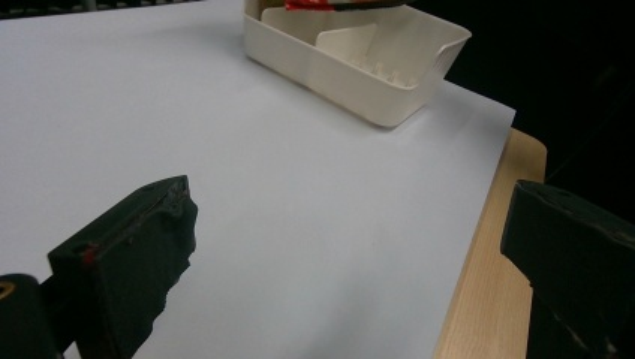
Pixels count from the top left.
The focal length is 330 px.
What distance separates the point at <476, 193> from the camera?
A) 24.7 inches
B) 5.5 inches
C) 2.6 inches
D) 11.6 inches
D) 11.6 inches
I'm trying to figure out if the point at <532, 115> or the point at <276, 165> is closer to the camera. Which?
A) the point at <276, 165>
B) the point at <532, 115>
A) the point at <276, 165>
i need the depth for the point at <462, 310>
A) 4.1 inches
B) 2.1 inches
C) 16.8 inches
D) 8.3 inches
D) 8.3 inches
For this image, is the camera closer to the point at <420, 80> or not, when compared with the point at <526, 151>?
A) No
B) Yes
B) Yes
